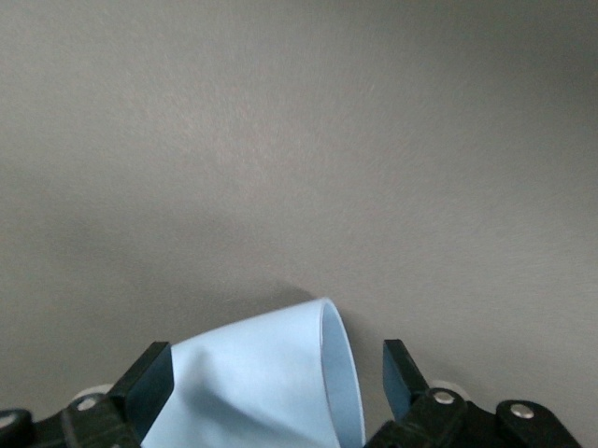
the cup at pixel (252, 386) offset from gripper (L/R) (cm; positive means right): -0.9
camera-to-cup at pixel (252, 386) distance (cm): 14.3
